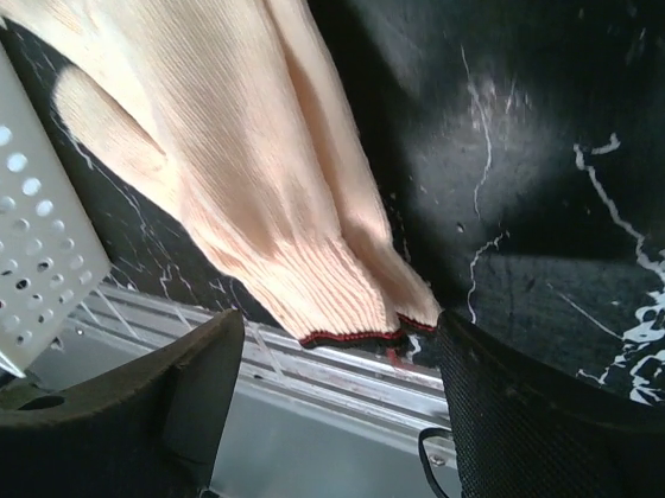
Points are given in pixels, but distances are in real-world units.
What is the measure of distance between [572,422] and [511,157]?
8.6cm

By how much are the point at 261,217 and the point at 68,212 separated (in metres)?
0.16

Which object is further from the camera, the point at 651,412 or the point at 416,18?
the point at 416,18

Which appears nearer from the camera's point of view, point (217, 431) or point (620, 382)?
point (217, 431)

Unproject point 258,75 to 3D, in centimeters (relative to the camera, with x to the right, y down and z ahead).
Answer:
(-2.1, -4.9, 13.1)

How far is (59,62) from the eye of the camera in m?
0.20

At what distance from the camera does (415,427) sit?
26.9cm

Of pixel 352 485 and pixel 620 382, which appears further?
pixel 352 485

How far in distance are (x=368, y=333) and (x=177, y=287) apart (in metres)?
0.17

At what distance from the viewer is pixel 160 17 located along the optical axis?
0.417ft

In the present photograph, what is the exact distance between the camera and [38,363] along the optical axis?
0.69 meters

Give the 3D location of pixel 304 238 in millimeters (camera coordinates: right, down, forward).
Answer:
(-9, -3, 157)

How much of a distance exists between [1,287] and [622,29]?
278 mm

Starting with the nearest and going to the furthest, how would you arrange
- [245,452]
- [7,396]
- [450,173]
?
[450,173] < [245,452] < [7,396]

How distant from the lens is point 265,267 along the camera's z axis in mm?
175

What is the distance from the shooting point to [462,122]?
0.13 meters

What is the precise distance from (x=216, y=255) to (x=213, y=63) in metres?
0.08

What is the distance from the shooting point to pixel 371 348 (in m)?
0.23

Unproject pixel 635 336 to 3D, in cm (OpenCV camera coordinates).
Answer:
(10.0, 2.9, 14.9)

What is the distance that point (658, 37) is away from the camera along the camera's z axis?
0.10m

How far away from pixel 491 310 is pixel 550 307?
22mm

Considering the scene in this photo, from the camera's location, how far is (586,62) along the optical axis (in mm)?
104

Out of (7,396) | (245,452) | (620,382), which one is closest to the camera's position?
(620,382)
